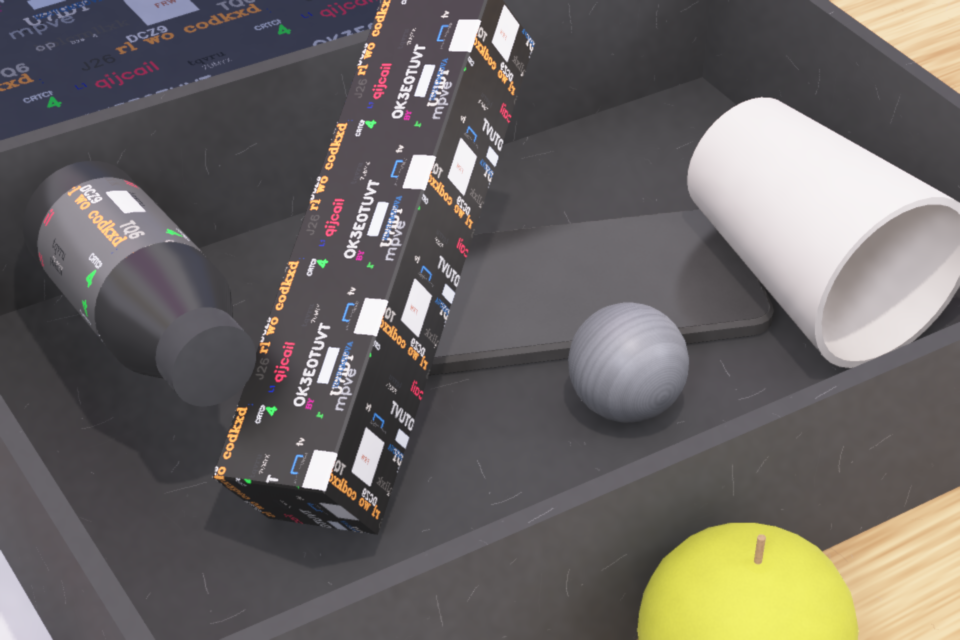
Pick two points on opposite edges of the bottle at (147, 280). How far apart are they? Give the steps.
Real size ≈ 4.4 cm
Opposite edges: (92, 329), (191, 242)
Size in pixels = √((191 - 92)² + (329 - 242)²) = 132 px
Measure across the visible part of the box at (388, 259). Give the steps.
Real size ≈ 5.7 cm
Opposite edges: (299, 231), (457, 282)
Size in pixels = √((457 - 299)² + (282 - 231)²) = 166 px
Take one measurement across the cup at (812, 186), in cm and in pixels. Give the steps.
Real size ≈ 11.0 cm
Opposite edges: (743, 103), (929, 325)
Size in pixels = √((929 - 743)² + (325 - 103)²) = 290 px
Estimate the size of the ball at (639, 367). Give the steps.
Real size ≈ 4.2 cm
Opposite edges: (575, 336), (682, 389)
Size in pixels = √((682 - 575)² + (389 - 336)²) = 119 px
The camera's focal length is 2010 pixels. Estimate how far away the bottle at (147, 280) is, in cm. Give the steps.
Distance from the camera = focal length · real size / size in pixels = 2010 · 4.4 / 132 = 67.0 cm
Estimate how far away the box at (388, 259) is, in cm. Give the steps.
Distance from the camera = focal length · real size / size in pixels = 2010 · 5.7 / 166 = 69.0 cm
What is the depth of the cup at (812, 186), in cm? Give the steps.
Distance from the camera = focal length · real size / size in pixels = 2010 · 11.0 / 290 = 76.2 cm
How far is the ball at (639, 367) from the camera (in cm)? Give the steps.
Distance from the camera = focal length · real size / size in pixels = 2010 · 4.2 / 119 = 70.9 cm
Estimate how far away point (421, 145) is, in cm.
67.9
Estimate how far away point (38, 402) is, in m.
0.725
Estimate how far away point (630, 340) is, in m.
0.695
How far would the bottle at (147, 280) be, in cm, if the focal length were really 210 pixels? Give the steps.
Distance from the camera = focal length · real size / size in pixels = 210 · 4.4 / 132 = 7.0 cm
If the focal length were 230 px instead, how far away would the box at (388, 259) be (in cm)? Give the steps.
Distance from the camera = focal length · real size / size in pixels = 230 · 5.7 / 166 = 7.9 cm
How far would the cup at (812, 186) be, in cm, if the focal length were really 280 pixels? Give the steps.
Distance from the camera = focal length · real size / size in pixels = 280 · 11.0 / 290 = 10.6 cm
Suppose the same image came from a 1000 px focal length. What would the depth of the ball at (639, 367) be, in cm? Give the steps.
Distance from the camera = focal length · real size / size in pixels = 1000 · 4.2 / 119 = 35.3 cm
